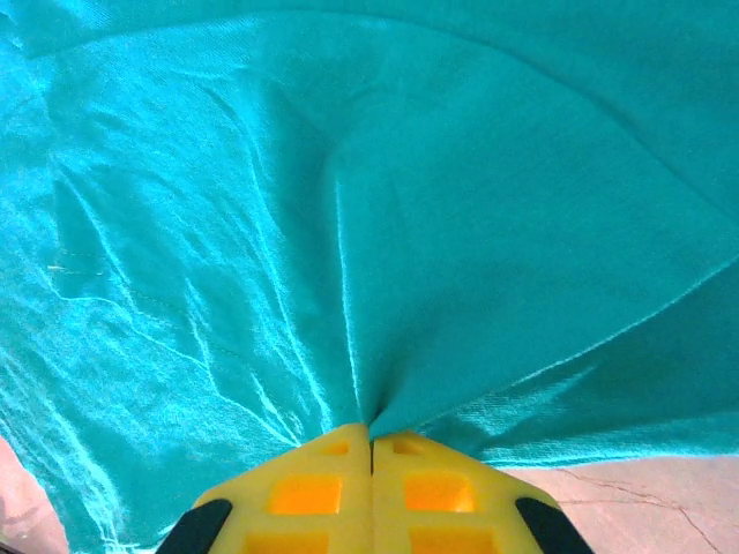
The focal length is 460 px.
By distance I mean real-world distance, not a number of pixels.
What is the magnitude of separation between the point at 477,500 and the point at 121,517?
0.764ft

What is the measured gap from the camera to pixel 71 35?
0.427 feet

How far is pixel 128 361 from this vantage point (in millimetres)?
183

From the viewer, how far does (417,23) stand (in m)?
0.088

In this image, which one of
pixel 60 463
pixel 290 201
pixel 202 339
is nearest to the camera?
pixel 290 201

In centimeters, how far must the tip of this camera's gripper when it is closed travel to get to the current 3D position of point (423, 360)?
2.5

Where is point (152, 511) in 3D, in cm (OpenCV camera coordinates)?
(-10.2, 11.3, 21.7)

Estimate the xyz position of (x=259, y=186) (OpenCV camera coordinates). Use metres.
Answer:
(-0.027, -0.023, 0.115)

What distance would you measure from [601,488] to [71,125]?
185 mm

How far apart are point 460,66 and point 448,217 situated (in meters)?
0.030

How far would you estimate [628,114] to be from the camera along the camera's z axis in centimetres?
7.9

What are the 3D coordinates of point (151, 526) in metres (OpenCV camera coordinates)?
(-0.105, 0.123, 0.222)

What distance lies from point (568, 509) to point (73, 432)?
0.228 meters

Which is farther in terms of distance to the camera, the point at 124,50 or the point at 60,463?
the point at 60,463

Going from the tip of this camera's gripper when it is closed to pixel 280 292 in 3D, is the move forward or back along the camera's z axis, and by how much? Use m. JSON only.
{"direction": "forward", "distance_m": 0.032}

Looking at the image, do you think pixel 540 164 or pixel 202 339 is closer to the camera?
pixel 540 164

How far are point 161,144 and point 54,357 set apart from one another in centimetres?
14.0

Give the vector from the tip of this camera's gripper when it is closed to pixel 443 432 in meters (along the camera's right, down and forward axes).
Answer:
(0.019, 0.005, 0.025)

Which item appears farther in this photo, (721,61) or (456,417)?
(456,417)

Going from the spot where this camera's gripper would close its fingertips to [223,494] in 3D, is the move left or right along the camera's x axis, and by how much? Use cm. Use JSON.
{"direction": "left", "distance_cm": 2.2}

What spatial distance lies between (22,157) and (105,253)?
0.050 meters

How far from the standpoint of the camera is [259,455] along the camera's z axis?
0.550ft

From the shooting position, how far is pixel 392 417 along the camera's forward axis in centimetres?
10.1

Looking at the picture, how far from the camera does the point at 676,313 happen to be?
87 millimetres

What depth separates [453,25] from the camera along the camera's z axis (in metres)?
0.086

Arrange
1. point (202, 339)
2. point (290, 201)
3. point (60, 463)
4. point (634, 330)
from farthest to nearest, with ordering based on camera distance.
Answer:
point (60, 463) > point (202, 339) > point (290, 201) > point (634, 330)

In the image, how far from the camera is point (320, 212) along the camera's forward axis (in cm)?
11.2
